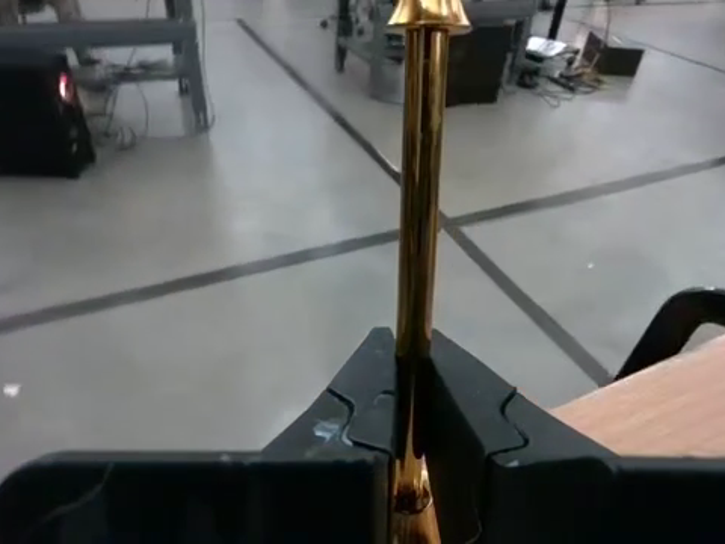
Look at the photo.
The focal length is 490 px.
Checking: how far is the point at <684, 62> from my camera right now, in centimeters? Roughly 434.6 cm.
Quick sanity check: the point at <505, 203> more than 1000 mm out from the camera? Yep.
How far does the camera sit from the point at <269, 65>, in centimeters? Roughly 377.4 cm.
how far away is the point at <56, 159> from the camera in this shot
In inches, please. Roughly 91.4 in.
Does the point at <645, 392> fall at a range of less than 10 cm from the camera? Nope.
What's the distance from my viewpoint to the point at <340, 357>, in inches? Roughly 60.6 in.
